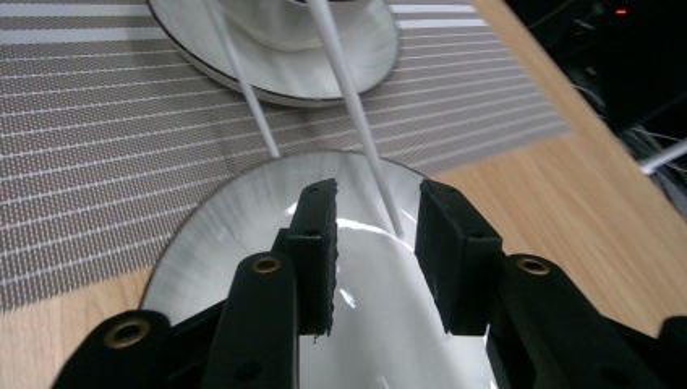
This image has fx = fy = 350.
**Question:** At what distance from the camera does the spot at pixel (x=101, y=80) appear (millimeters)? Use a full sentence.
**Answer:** Relative to the camera, the spot at pixel (x=101, y=80) sits at a depth of 207 mm.

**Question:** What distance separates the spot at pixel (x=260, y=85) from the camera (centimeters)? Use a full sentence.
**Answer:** The distance between the lens and the spot at pixel (x=260, y=85) is 23.5 cm.

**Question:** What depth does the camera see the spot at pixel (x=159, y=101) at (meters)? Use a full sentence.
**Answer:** In camera coordinates, the spot at pixel (x=159, y=101) has a depth of 0.213 m.

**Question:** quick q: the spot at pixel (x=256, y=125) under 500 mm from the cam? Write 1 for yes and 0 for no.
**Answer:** 1

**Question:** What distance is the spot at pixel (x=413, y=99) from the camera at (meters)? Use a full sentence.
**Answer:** Looking through the camera, the spot at pixel (x=413, y=99) is about 0.293 m away.

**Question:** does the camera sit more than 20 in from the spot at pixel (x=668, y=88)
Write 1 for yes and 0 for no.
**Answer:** 1

